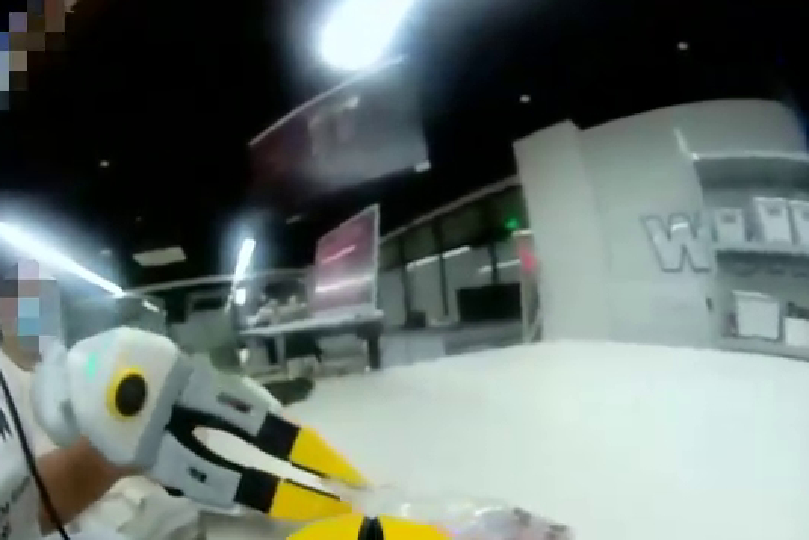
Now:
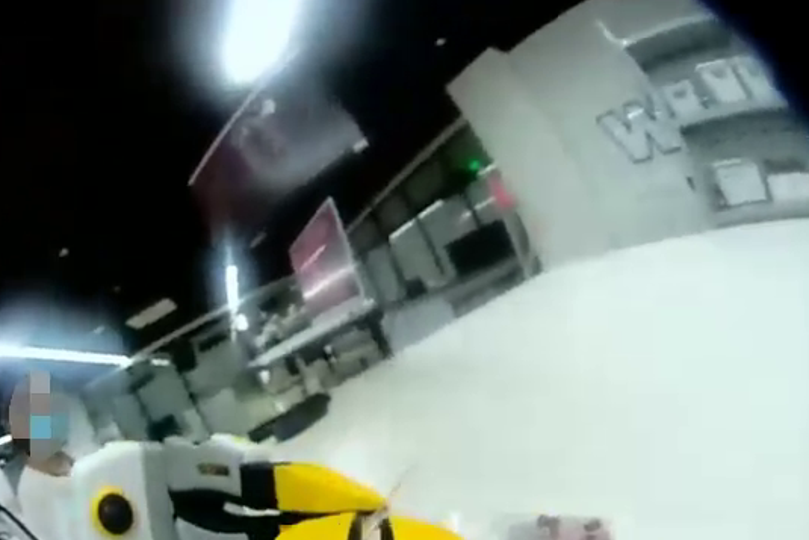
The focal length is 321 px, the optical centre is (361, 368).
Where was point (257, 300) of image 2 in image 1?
[263, 281]
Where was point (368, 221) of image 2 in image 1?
[394, 242]
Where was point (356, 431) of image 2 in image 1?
[335, 420]
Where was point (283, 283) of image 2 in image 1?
[293, 274]
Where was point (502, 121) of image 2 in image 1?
[553, 192]
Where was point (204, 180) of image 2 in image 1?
[265, 147]
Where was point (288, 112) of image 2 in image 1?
[368, 112]
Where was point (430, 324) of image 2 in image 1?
[422, 355]
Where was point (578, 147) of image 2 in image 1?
[615, 239]
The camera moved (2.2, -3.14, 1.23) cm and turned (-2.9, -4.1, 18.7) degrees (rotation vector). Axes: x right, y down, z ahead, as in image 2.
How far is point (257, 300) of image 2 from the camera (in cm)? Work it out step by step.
Same point in image 1: (263, 281)
Lens distortion: small
Without the rotation = (263, 281) rotated by (2.9, 4.1, -18.7) degrees = (261, 298)
Disparity in x = 261 - 257 = 4 px, too small to triangulate
Depth by eye ~ 428.6 cm
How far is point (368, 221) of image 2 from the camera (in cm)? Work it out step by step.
Same point in image 1: (394, 242)
Lens distortion: too large to triangulate
Depth by eye ~ 435.7 cm
